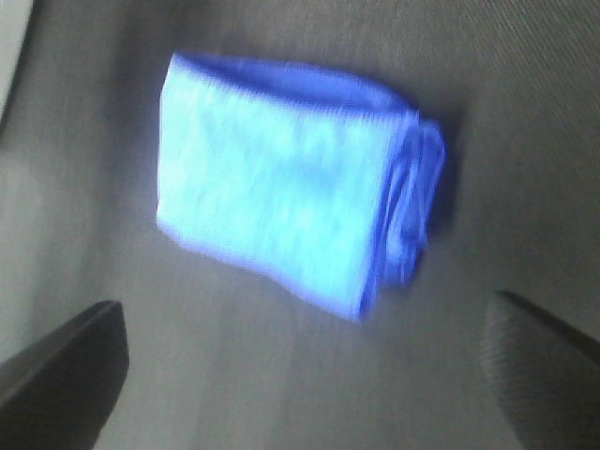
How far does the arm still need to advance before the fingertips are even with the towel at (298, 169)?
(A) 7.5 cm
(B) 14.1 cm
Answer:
(B) 14.1 cm
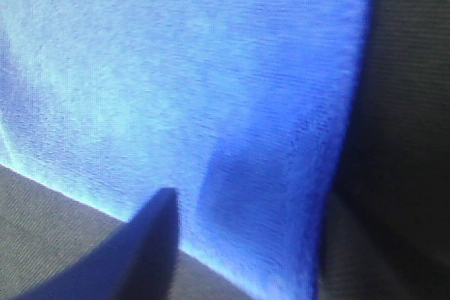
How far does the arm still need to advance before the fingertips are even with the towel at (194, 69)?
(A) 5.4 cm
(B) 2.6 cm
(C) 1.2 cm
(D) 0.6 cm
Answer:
(B) 2.6 cm
